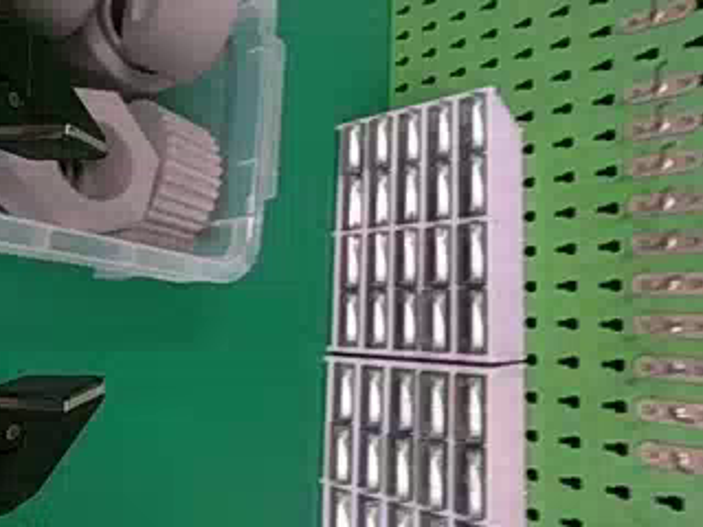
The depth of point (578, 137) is 67.6 centimetres.
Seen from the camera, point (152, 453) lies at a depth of 41.5 centimetres.
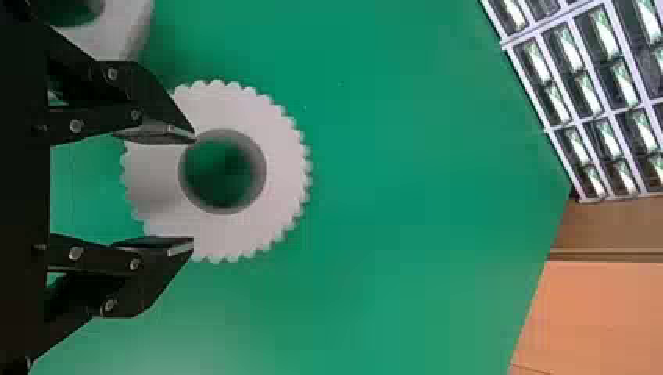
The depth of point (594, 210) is 57.8 centimetres.
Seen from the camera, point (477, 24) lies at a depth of 50.5 centimetres.
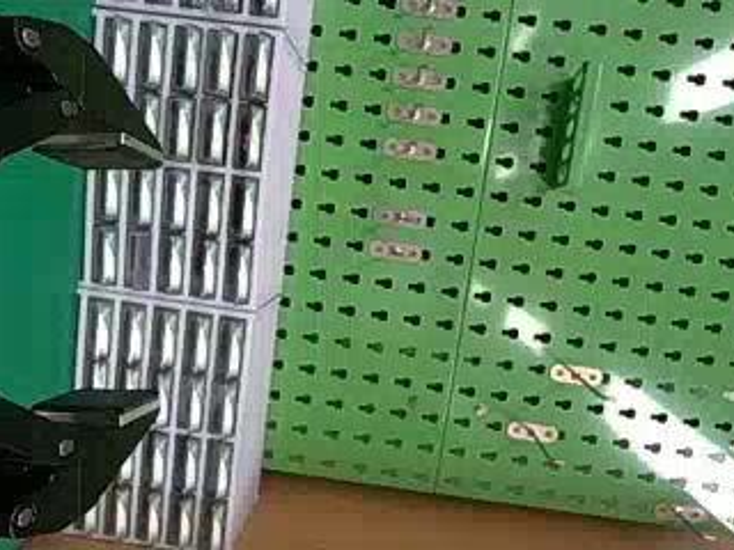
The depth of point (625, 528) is 79.0 centimetres.
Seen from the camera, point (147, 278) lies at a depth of 61.0 centimetres.
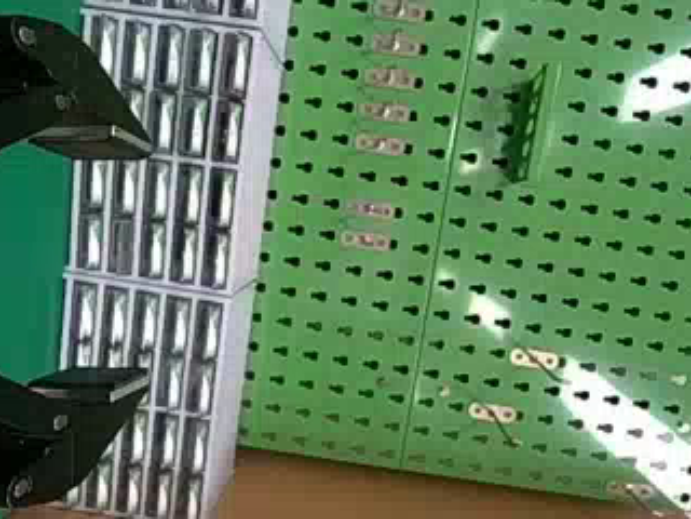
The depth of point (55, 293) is 59.9 centimetres.
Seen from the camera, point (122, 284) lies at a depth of 60.7 centimetres.
